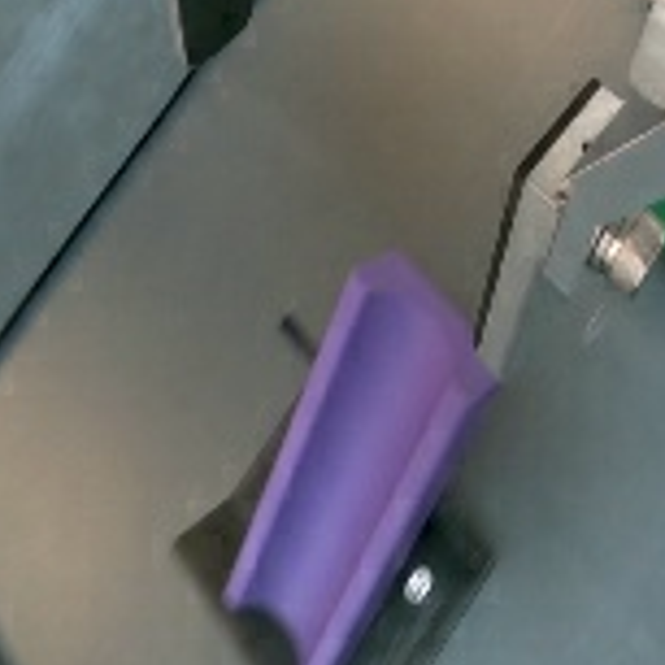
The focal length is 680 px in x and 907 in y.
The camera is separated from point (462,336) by 26.2cm.
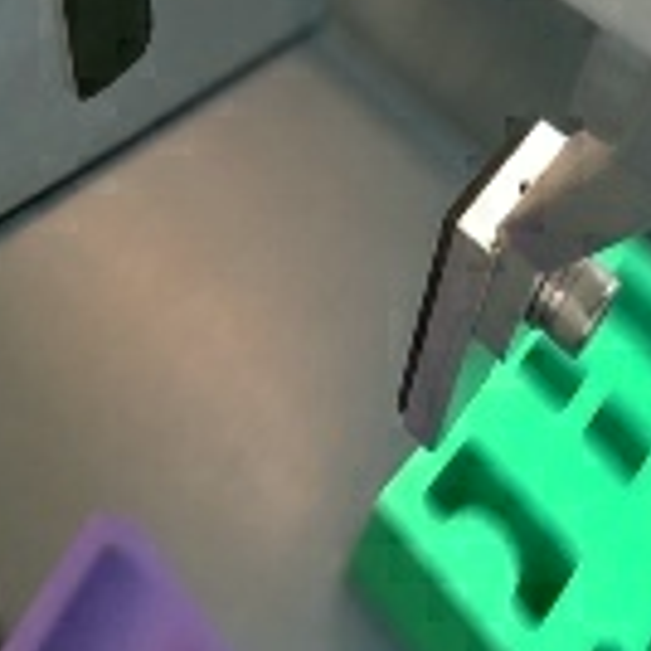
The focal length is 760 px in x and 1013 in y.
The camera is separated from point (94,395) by 37.9cm.
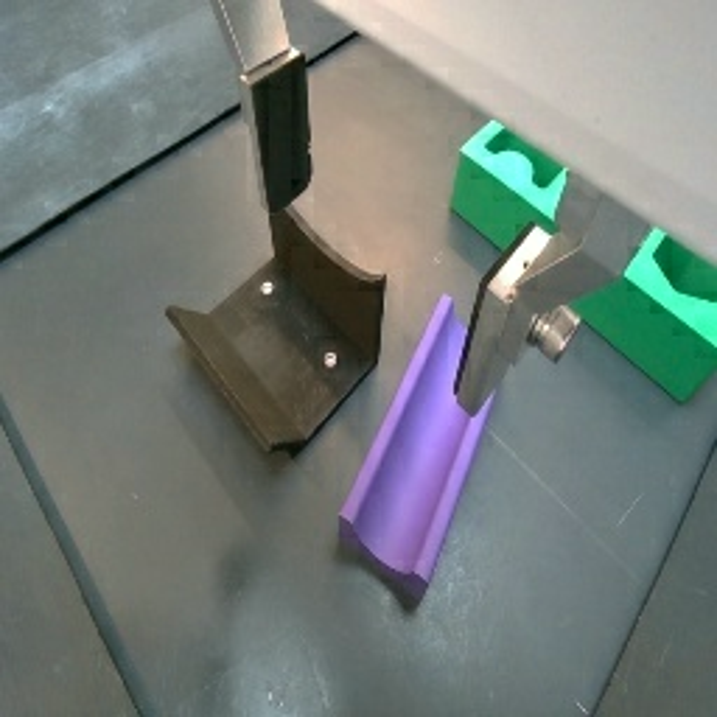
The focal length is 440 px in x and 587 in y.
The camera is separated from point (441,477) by 27.7cm.
